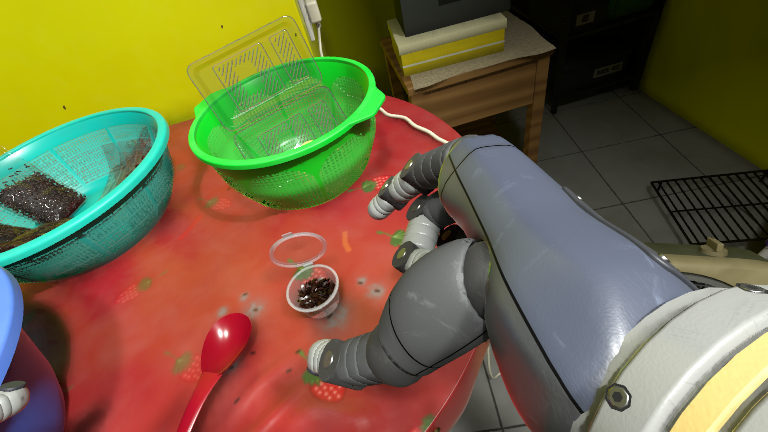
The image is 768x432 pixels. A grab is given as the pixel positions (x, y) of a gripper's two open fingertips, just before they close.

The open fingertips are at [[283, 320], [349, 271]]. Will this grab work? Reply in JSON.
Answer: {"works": true}

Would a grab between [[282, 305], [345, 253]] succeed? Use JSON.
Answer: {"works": false, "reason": "slips"}

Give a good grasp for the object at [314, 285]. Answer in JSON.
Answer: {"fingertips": [[294, 317], [346, 283]]}

